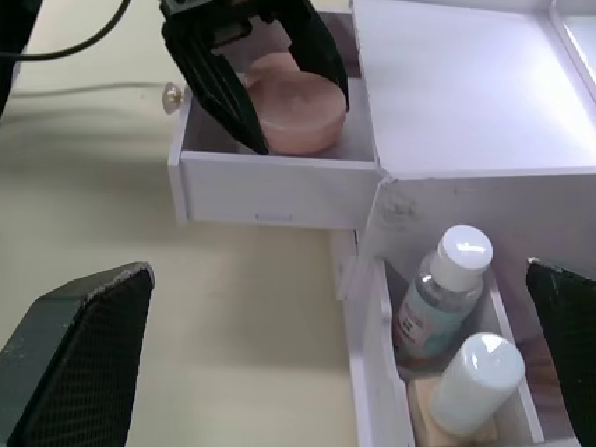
When handing tools across in bottom-to-top image order, which of the white cap at (464,257) or the round compact at (299,106) passes over first?
A) the white cap
B) the round compact
A)
Imagine looking back at the camera from the far side of the scene. Would the white cap at (464,257) be on your left or right compared to the round compact at (299,106)?
A) left
B) right
A)
Suppose the round compact at (299,106) and the white cap at (464,257) swapped spots. In the image, which side of the white cap at (464,257) would the round compact at (299,106) then be on: right or left?
A) right
B) left
A)
Going by the picture, should the bottle at (441,296) be shifted left or right to make it more off-centre?
A) right
B) left
A)
